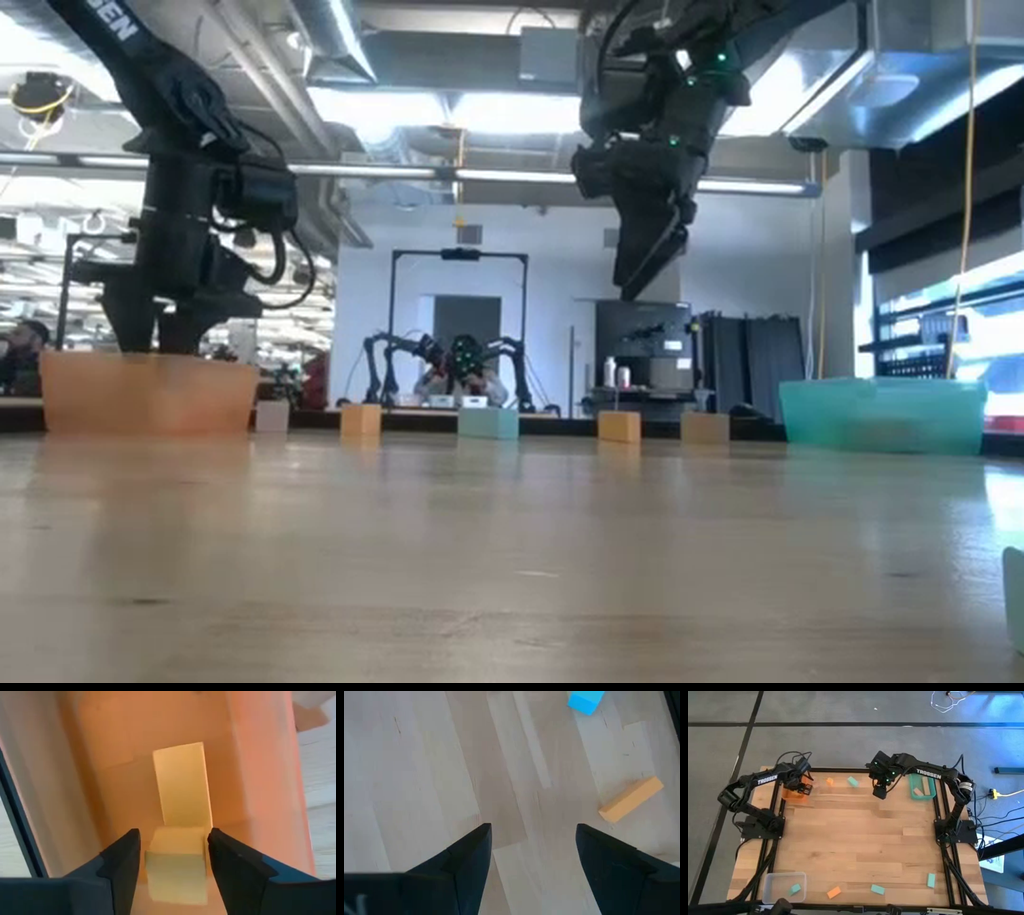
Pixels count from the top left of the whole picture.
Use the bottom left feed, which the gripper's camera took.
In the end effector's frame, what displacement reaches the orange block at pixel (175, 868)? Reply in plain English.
0.1 centimeters to the right, 0.9 centimeters down and 1.2 centimeters back to reach the orange block at pixel (175, 868).

